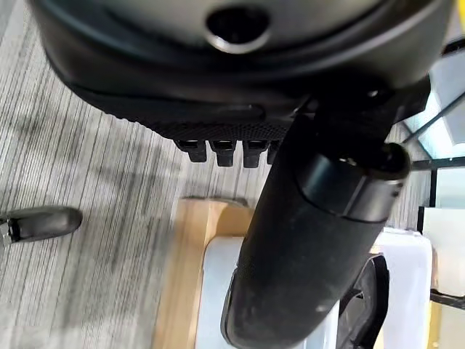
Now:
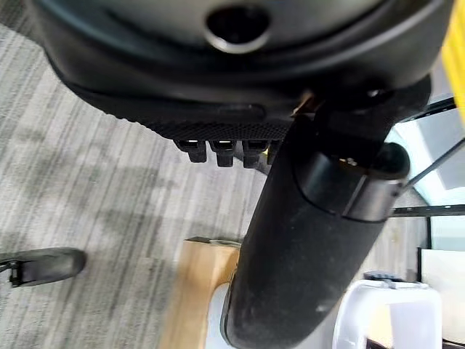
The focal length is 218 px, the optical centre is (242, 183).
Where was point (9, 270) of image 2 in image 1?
[6, 225]
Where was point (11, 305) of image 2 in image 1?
[14, 260]
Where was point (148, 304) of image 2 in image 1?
[147, 258]
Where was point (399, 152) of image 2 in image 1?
on the gripper
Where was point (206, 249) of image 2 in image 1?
[200, 206]
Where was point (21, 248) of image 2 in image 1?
[15, 205]
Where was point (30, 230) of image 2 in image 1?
[22, 188]
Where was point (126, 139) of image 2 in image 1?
hidden
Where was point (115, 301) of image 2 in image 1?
[115, 255]
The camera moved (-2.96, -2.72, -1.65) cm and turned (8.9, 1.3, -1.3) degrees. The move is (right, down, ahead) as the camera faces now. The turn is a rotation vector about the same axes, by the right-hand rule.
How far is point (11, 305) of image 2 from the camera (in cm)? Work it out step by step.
In image 1: (14, 260)
Lens distortion: too large to triangulate
Depth by eye ≈ 41.7 cm
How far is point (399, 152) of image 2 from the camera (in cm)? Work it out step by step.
In image 1: it moves with the camera, so can't triangulate
Depth by eye ≈ 6.1 cm
